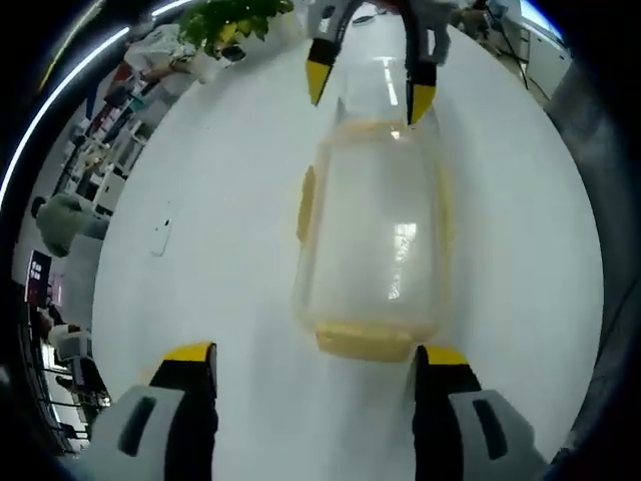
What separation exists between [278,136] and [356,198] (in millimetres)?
141

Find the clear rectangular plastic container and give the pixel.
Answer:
(369,238)

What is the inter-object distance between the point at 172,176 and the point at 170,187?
32 mm

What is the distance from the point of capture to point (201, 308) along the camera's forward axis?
196 mm

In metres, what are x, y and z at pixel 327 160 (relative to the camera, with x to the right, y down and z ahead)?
(0.010, -0.085, 0.193)

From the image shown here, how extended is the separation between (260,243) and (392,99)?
0.730 ft

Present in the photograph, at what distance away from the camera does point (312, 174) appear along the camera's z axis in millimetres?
193

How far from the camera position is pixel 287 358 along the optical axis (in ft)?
0.493

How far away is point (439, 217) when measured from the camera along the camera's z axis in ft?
0.462

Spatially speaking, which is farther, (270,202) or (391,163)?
(270,202)

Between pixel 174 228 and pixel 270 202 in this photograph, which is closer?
pixel 270 202

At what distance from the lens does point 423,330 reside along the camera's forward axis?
0.123 m

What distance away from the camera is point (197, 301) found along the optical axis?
0.660ft

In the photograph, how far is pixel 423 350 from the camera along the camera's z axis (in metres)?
0.093

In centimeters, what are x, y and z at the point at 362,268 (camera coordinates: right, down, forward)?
(3.3, 1.4, 15.2)

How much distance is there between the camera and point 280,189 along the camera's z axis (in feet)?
0.664

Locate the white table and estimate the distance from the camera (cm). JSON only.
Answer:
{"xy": [200, 301], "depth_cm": 20.0}

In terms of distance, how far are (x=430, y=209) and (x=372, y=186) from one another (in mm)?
52

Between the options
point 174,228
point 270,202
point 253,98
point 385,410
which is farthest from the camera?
point 253,98
